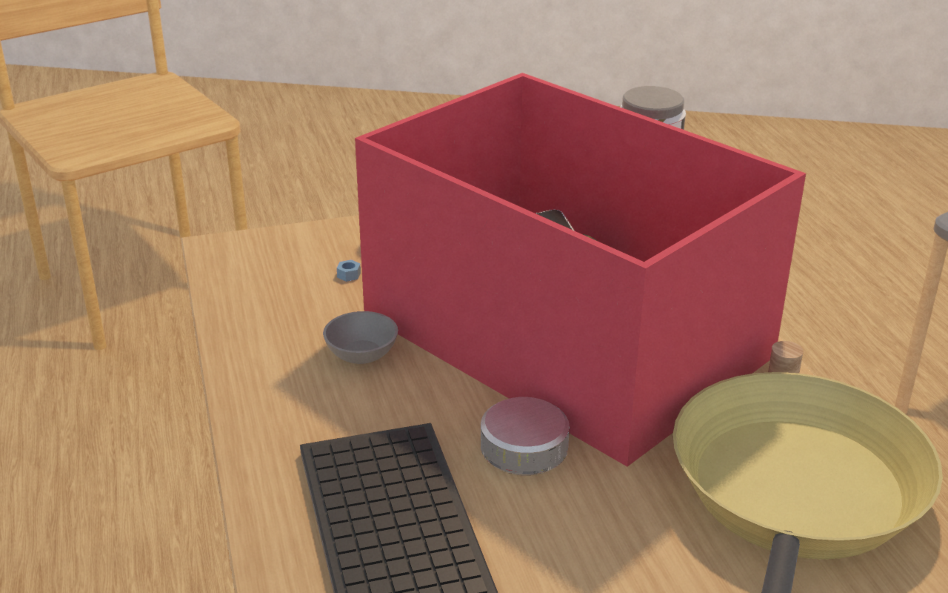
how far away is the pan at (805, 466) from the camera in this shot 1.14 meters
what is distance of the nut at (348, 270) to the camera 1.42 meters
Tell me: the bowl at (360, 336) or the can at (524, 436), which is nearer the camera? the can
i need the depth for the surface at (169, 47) 4.14 meters
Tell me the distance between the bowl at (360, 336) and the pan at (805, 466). 0.49 meters
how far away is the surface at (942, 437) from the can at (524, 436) 1.66 meters
